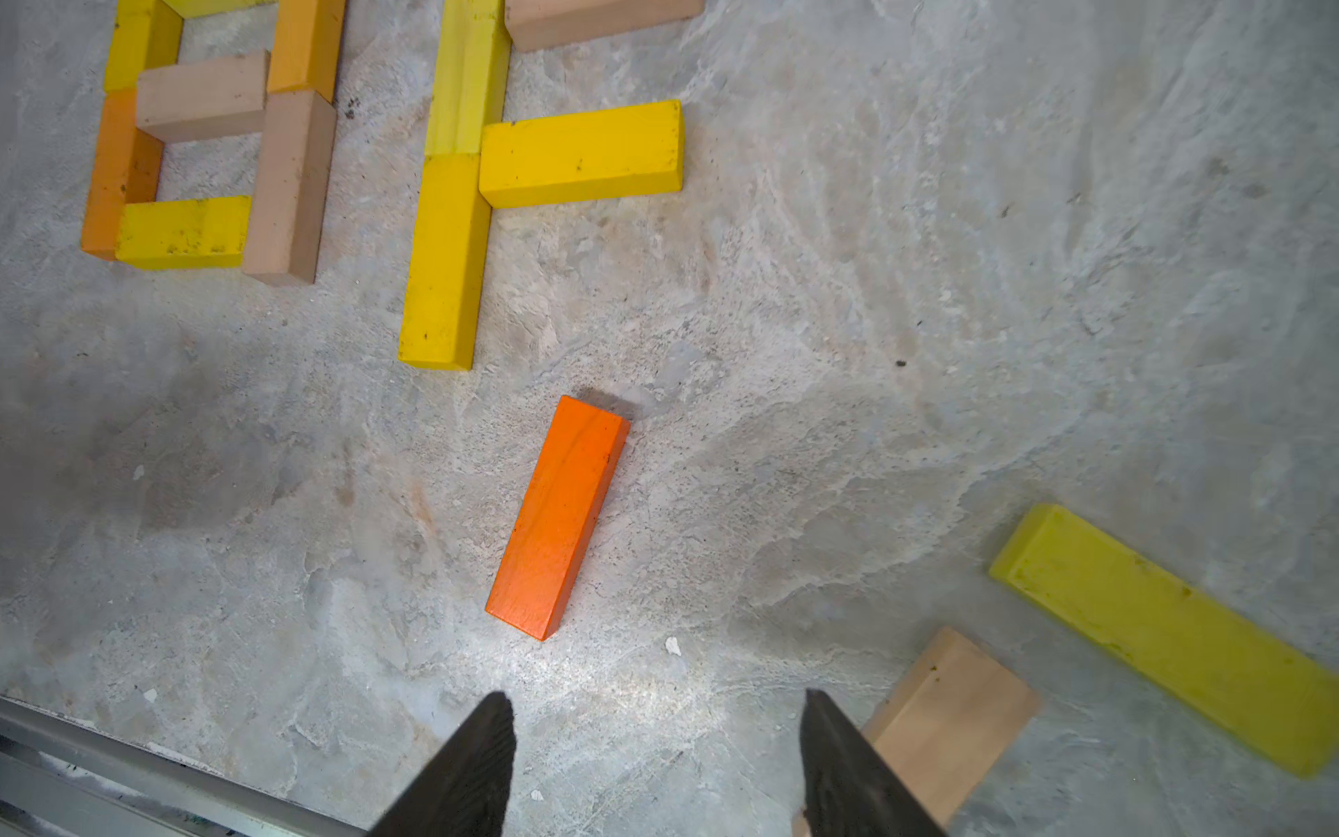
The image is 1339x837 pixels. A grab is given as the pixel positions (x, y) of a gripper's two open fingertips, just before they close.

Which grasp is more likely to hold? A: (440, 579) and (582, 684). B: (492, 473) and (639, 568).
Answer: B

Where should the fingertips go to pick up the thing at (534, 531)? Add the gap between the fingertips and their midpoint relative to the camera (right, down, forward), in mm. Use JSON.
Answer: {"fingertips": [[513, 490], [616, 540]], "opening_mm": 52, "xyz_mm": [-37, 29, 204]}

